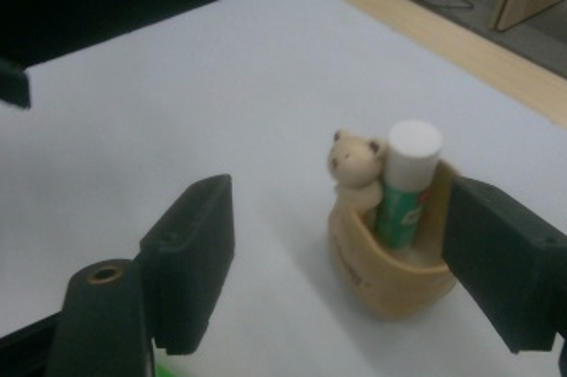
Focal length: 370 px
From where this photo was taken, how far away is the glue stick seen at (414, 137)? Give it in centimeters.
Approximately 17.0 centimeters

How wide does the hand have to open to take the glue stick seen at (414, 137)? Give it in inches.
Approximately 0.8 inches

